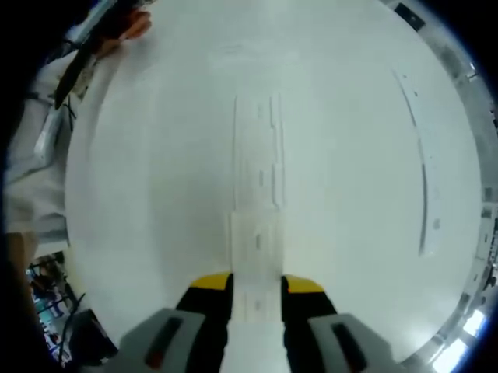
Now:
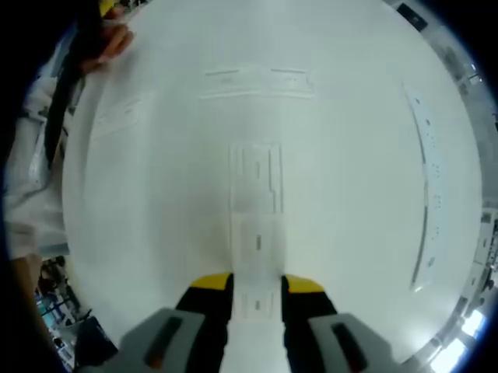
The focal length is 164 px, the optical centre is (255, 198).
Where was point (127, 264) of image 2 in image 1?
[124, 214]
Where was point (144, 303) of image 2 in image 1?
[135, 260]
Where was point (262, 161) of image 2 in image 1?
[263, 104]
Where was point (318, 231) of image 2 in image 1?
[318, 164]
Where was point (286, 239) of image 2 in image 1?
[288, 169]
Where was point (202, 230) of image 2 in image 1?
[206, 162]
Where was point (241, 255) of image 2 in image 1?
[243, 185]
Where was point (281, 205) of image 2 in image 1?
[281, 138]
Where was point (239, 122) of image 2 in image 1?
[244, 78]
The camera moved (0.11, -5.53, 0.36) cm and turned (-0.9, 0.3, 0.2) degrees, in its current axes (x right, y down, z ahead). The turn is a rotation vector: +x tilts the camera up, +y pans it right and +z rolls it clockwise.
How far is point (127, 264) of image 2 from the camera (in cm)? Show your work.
In image 1: (124, 214)
Lens distortion: too large to triangulate
Depth by eye ≈ 12.2 cm
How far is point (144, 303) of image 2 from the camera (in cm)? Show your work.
In image 1: (135, 260)
Lens distortion: too large to triangulate
Depth by eye ≈ 12.4 cm
